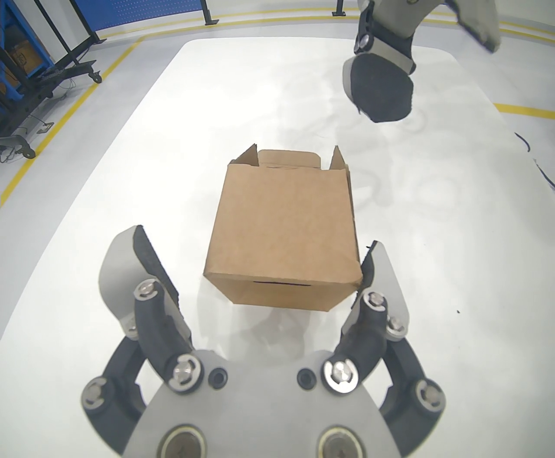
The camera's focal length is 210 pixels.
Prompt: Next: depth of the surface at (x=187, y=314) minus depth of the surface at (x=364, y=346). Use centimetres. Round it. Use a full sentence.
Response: The extra depth of the surface at (x=187, y=314) over the surface at (x=364, y=346) is 10 cm.

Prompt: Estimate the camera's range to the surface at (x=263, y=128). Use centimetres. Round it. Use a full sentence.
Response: In this image, the depth of the surface at (x=263, y=128) is roughly 29 cm.

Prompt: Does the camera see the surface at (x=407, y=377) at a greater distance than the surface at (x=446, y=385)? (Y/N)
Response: N

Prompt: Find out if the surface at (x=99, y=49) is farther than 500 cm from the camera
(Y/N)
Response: N

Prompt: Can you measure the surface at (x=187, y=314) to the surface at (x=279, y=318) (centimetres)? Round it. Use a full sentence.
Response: In the real scene, the surface at (x=187, y=314) and the surface at (x=279, y=318) are separated by 8 cm, point to point.

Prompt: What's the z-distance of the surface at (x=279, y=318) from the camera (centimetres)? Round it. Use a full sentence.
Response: In camera coordinates, the surface at (x=279, y=318) has a depth of 17 cm.

